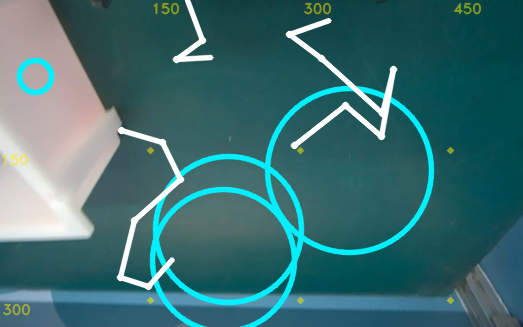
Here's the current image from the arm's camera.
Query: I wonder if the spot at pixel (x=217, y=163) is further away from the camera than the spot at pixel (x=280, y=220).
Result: no
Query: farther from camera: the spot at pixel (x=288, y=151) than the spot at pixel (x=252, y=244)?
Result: no
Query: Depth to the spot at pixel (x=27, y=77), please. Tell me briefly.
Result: Estimated at 11.4 cm.
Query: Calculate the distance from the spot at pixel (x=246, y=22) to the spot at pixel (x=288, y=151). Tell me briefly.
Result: 9.8 cm
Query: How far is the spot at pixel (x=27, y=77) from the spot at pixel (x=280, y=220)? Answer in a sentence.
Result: I get 22.5 cm.
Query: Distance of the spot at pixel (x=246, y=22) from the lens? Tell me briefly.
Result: About 14.9 cm.
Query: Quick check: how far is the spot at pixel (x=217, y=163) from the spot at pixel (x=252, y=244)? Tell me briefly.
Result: Roughly 11.9 cm in a straight line.
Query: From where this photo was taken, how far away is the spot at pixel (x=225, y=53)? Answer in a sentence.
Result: It's 16.1 cm away.
